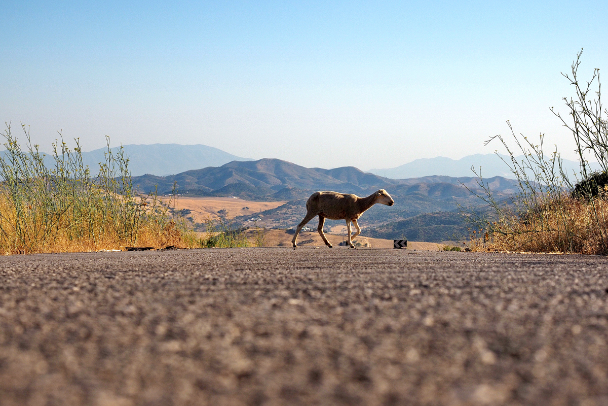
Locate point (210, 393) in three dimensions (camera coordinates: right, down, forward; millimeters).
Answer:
(-311, 631, 1572)

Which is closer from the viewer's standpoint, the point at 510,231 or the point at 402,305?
the point at 402,305

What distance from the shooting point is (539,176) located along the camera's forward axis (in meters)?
9.57

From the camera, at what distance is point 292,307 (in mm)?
2719

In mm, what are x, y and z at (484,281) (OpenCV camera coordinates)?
(1432, 623, 3762)

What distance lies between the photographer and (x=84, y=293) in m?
3.28

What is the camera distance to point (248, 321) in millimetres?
2408

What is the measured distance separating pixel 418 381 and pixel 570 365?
64cm

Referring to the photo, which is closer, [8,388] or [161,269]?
[8,388]

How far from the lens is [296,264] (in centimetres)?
561

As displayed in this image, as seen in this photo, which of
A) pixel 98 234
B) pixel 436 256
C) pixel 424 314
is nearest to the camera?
pixel 424 314

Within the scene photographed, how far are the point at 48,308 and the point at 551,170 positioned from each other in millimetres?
9292

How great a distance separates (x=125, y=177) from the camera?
37.0ft

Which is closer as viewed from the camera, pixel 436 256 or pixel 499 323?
pixel 499 323

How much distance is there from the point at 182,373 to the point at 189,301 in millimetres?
1237

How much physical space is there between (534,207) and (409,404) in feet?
32.4

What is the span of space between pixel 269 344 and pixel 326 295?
1.14m

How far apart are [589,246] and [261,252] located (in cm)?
580

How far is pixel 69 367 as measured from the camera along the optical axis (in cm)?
178

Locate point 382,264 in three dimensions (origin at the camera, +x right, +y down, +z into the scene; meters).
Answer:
(0.92, 0.71, 5.52)

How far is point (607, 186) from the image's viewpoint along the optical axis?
9.80 m

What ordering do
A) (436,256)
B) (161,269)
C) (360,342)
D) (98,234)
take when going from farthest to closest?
(98,234) > (436,256) > (161,269) > (360,342)

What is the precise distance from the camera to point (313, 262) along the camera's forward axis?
5.88 m
